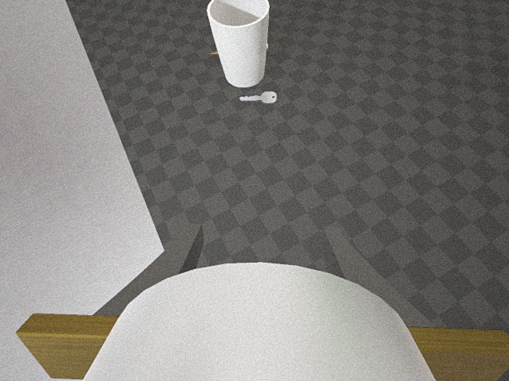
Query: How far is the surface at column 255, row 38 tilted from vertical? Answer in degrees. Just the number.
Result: 4
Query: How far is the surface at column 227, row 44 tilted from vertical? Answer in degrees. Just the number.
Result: 4
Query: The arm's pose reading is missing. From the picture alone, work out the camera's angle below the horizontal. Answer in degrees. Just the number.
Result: 67
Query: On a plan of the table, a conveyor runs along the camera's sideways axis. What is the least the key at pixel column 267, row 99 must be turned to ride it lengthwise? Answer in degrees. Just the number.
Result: 1
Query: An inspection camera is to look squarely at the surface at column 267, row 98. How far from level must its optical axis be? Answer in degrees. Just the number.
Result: 90
